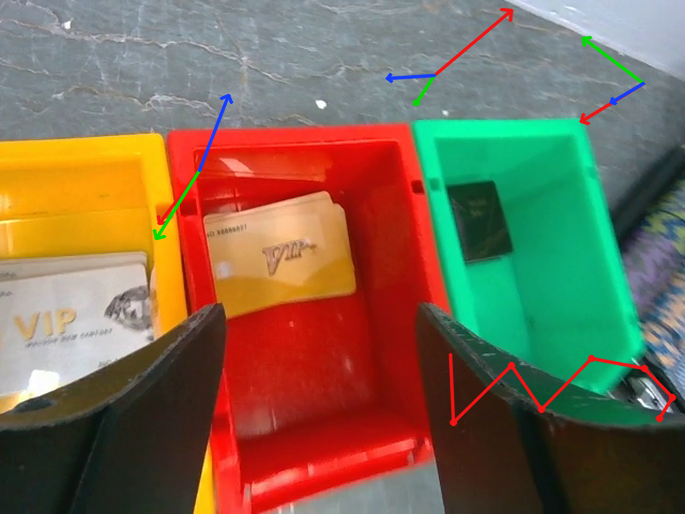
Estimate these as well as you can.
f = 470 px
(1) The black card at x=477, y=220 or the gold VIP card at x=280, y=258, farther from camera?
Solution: My answer is the black card.
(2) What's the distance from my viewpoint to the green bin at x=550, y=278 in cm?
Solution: That's 30.9 centimeters.
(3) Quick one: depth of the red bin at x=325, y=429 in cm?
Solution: It's about 26.1 centimeters away.
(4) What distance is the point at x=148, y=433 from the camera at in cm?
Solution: I'd estimate 8.2 centimeters.
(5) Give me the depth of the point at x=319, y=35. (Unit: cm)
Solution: Approximately 32.2 centimeters.
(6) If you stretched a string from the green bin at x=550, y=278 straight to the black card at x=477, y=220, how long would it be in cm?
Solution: 6.1 centimeters
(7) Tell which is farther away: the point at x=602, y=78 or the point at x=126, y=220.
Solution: The point at x=602, y=78, I'd say.
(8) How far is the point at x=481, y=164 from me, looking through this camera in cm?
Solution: 29.5 centimeters from the camera.
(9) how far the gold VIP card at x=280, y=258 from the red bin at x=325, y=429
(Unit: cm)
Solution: approx 10.1 centimeters
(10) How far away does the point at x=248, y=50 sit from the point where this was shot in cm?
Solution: About 30.1 centimeters.
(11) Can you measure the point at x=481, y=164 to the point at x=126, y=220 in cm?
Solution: Approximately 21.4 centimeters.
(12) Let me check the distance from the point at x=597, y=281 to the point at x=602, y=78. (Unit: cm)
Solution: That's roughly 23.5 centimeters.
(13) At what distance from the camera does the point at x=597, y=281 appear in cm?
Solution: Depth: 27.8 centimeters.
